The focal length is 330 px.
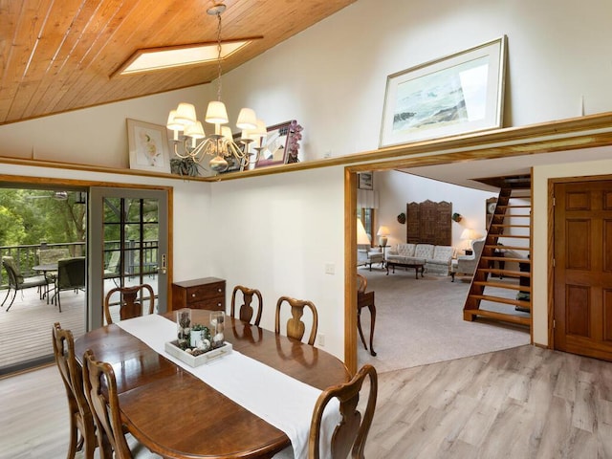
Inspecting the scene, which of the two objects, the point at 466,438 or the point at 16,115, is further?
the point at 16,115

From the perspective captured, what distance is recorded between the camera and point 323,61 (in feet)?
11.3

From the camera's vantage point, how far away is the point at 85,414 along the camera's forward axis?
1770 mm

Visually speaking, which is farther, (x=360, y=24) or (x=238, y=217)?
(x=238, y=217)

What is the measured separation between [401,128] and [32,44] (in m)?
2.56

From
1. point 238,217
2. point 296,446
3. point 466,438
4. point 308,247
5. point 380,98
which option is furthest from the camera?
point 238,217

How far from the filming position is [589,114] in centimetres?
201

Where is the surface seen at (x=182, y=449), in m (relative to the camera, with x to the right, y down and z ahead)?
(-0.46, 0.82, 1.24)

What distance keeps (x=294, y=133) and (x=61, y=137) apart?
2580mm

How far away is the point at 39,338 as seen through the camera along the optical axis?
429 centimetres

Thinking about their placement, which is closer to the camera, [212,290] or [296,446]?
[296,446]

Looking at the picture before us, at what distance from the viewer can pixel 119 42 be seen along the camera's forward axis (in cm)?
231

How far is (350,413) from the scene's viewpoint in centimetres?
128

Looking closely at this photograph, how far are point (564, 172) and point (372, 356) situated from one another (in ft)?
10.4

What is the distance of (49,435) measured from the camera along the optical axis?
8.11 ft

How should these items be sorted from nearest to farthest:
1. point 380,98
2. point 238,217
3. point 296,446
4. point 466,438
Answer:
point 296,446 → point 466,438 → point 380,98 → point 238,217

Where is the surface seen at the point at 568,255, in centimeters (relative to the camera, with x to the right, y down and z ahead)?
(316, 32, 400)

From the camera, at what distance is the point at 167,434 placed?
4.35ft

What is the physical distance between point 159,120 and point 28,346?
3.23m

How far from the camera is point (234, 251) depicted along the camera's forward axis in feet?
15.2

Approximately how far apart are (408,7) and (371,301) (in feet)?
9.61

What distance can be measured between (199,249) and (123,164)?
4.85 ft

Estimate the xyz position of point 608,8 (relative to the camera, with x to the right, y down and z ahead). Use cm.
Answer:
(178, -130, 196)
